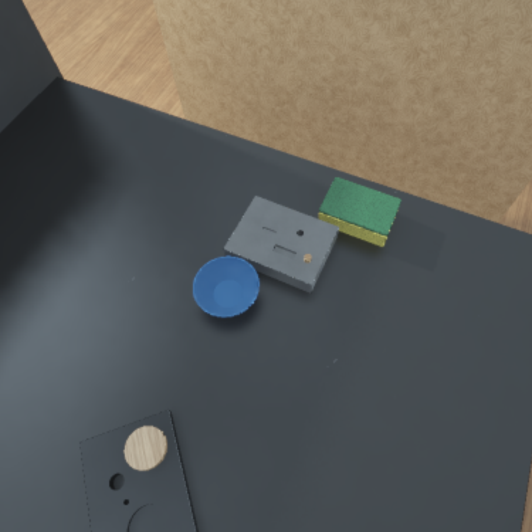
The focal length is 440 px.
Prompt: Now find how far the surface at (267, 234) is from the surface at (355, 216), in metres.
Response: 0.128

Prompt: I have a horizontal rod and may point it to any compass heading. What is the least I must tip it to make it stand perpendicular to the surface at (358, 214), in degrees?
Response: 89

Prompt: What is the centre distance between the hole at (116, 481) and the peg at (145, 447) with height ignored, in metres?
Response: 0.044

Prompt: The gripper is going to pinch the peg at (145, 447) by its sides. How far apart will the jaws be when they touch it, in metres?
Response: 0.046

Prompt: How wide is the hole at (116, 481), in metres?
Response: 0.017

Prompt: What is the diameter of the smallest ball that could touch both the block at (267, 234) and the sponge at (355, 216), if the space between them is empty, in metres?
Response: 0.009

